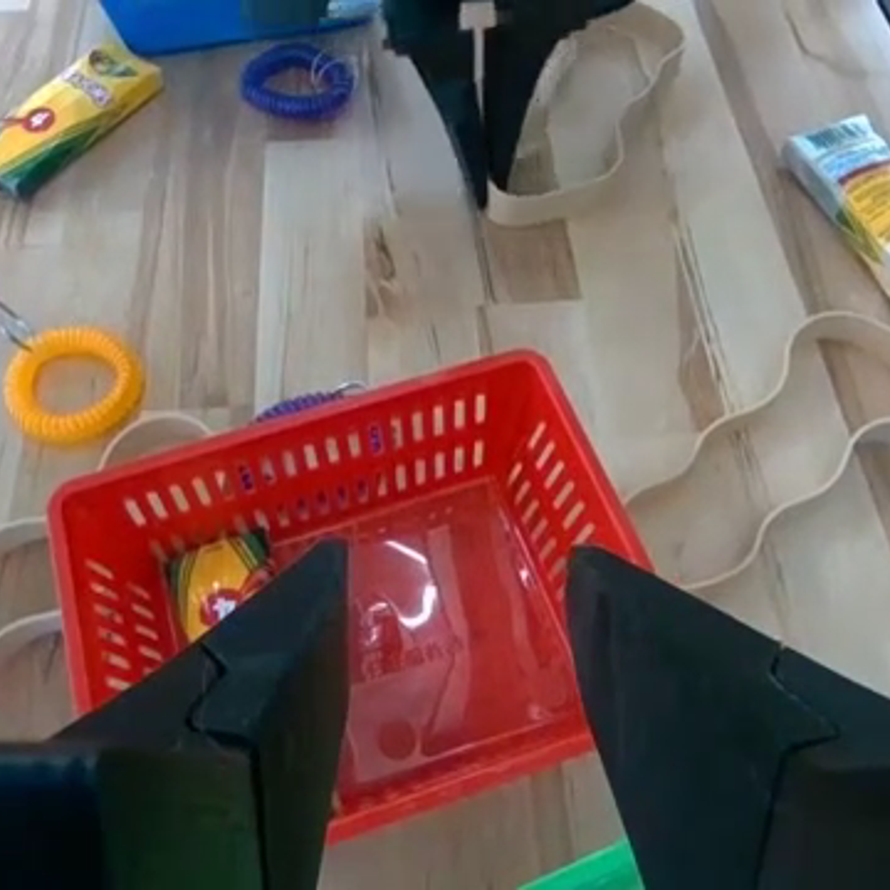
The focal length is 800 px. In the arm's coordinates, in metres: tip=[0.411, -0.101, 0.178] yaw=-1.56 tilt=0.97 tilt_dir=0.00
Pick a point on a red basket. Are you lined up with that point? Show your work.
Red basket: pixel (441, 619)
Going straight down, the gripper lands at: (426, 779)
Error right in the picture ≈ 0.009 m
Error up in the picture ≈ 0.061 m
Picture right, in the arm's axes = (cos(yaw), sin(yaw)) = (cos(-1.56), sin(-1.56)) = (0.011, -1.000)
Picture up, in the arm's axes = (-sin(yaw), cos(yaw)) = (1.000, 0.011)
Move = error right × picture right + error up × picture up = 0.009 × (0.011, -1.000) + 0.061 × (1.000, 0.011) = (0.061, -0.008) m
Target = tip + move = (0.411, -0.101) + (0.061, -0.008) = (0.472, -0.109) m
Distance to move = √(0.061² + (-0.008)²) = 0.062 m
Lined up (within 0.02 m)? 0.062 ≥ 0.02, so no
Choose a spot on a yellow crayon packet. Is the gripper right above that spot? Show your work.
Yellow crayon packet: pixel (63, 117)
Going straight down, the gripper lands at: (426, 779)
Error right in the picture ≈ -0.157 m
Error up in the picture ≈ 0.289 m
Picture right, in the arm's axes = (cos(yaw), sin(yaw)) = (cos(-1.56), sin(-1.56)) = (0.011, -1.000)
Picture up, in the arm's axes = (-sin(yaw), cos(yaw)) = (1.000, 0.011)
Move = error right × picture right + error up × picture up = -0.157 × (0.011, -1.000) + 0.289 × (1.000, 0.011) = (0.287, 0.160) m
Target = tip + move = (0.411, -0.101) + (0.287, 0.160) = (0.698, 0.059) m
Distance to move = √(0.287² + 0.160²) = 0.329 m
Lined up (within 0.02 m)? 0.329 ≥ 0.02, so no
